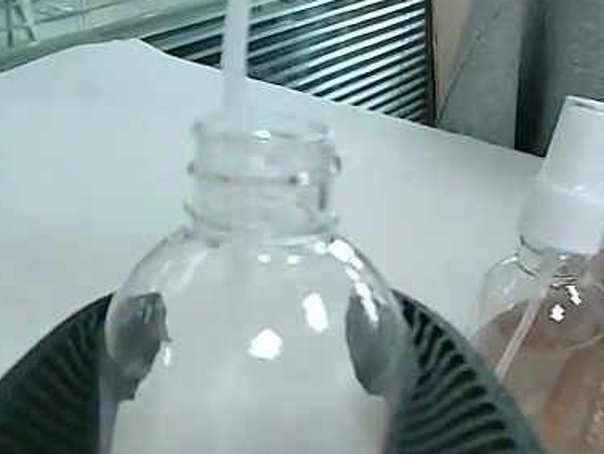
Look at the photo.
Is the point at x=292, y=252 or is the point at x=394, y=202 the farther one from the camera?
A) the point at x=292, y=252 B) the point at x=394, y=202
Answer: B) the point at x=394, y=202
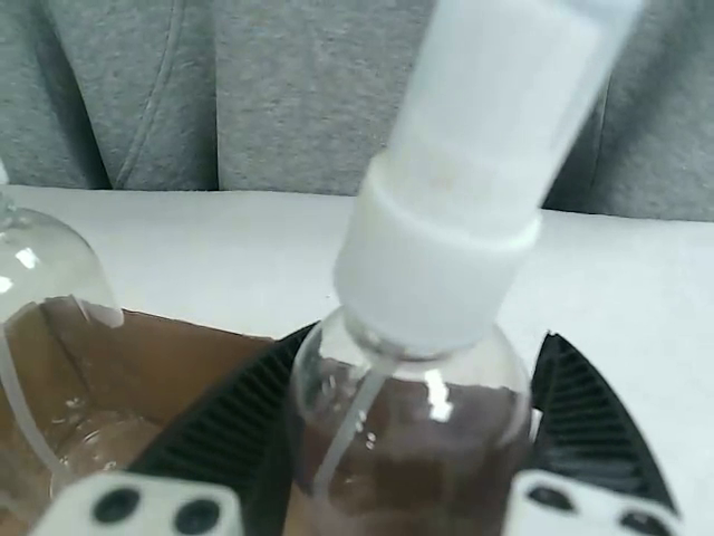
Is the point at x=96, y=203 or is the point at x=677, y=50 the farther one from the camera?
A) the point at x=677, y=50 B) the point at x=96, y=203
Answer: B) the point at x=96, y=203
